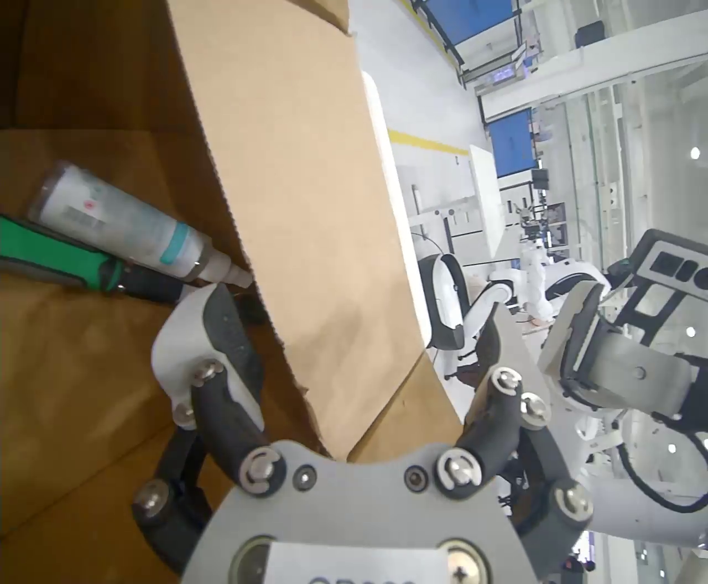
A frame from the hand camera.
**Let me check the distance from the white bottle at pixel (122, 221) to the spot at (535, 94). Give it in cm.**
709.1 centimetres or so.

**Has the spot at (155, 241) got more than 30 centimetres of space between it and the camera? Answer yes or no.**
No.

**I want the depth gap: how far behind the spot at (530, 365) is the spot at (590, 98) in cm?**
482.7 centimetres, approximately.

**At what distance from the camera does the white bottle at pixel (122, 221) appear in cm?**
Close to 15.0 centimetres.

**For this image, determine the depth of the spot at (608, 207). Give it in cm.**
It's roughly 559.3 centimetres from the lens.

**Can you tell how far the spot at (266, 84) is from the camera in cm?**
Depth: 10.8 centimetres.

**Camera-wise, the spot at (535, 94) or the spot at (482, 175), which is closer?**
The spot at (482, 175) is the nearer one.

